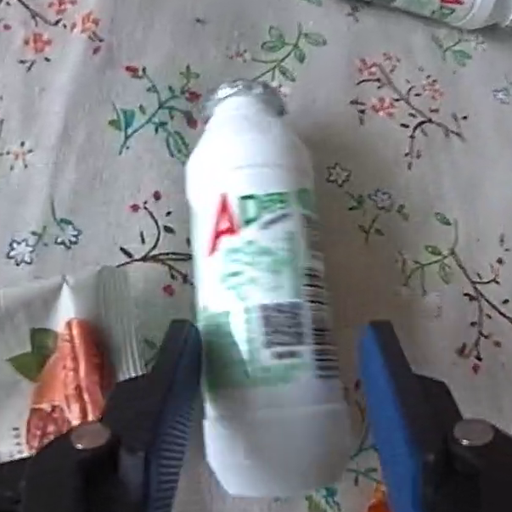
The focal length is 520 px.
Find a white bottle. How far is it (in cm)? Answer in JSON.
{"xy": [277, 413], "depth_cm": 11.1}
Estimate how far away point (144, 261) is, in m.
0.150
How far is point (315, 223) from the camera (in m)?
0.137
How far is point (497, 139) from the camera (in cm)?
22.0
